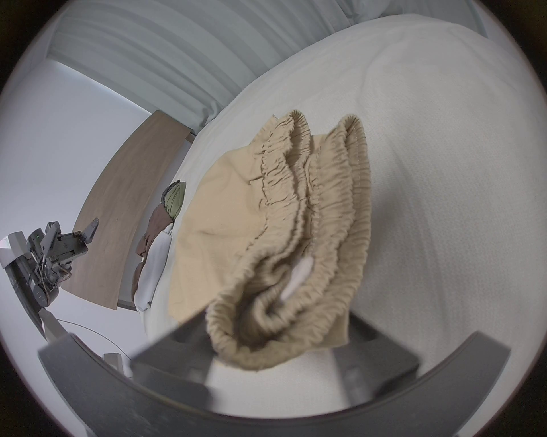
Input: please estimate depth for the spot at pixel (226, 184)
Round it. Spell it out.
Output: Seventeen centimetres
Input: What's the camera depth reading for the spot at pixel (361, 112)? Round it. Spell it out.
Output: Eleven centimetres
Input: How much distance lies between the spot at pixel (209, 223) and the spot at pixel (226, 184), point to point? Round it. Spell it out.
Output: Five centimetres
Input: Checking: how far is the spot at pixel (180, 145) from my camera right now? Round it. Spell it out.
Output: One hundred five centimetres
Input: Say whether the spot at pixel (273, 149) is located less than 18 centimetres from the camera that shot this. Reply YES or NO.
Output: YES
Input: The spot at pixel (202, 109) or the spot at pixel (209, 223), which one's closer?
Output: The spot at pixel (209, 223)
Input: The spot at pixel (243, 188) is how far from the camera? Round it. Spell it out.
Output: Fourteen centimetres
